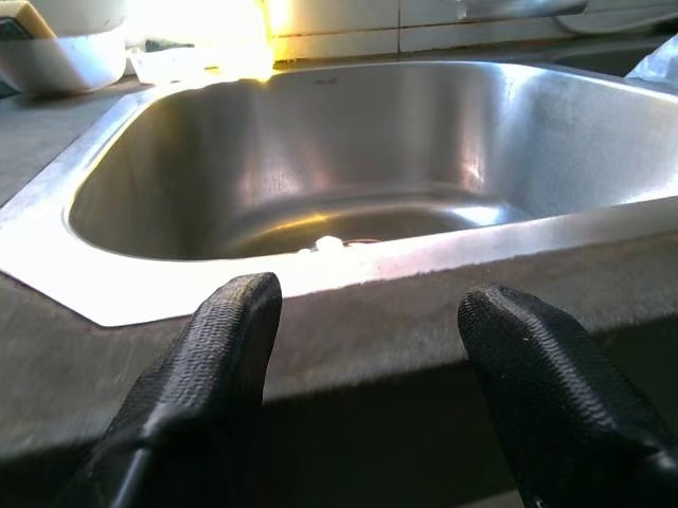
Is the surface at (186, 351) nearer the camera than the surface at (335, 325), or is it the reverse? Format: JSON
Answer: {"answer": "surface at (186, 351)"}
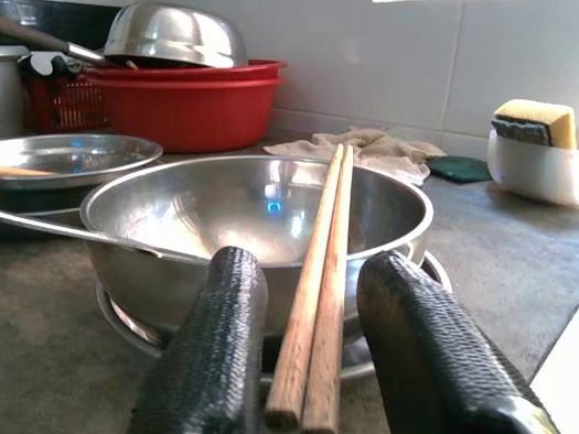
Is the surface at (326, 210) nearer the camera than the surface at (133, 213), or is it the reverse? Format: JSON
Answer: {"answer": "surface at (326, 210)"}
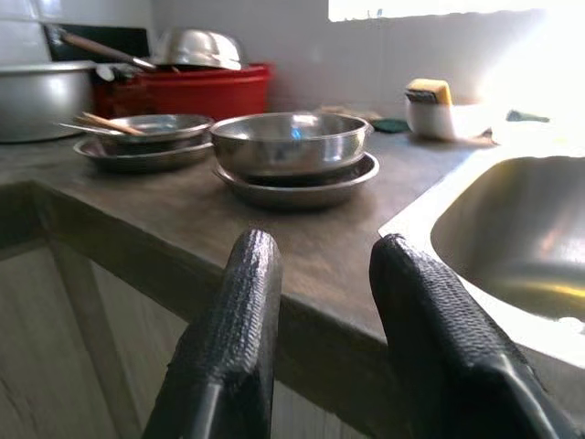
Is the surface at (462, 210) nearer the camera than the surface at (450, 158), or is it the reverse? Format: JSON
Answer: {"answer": "surface at (462, 210)"}
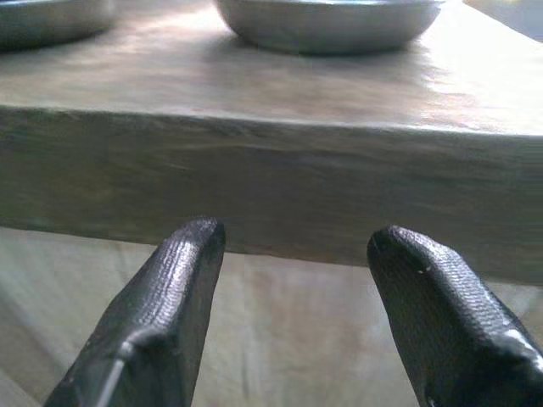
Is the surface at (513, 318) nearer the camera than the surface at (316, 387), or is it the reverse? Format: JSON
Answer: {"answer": "surface at (513, 318)"}
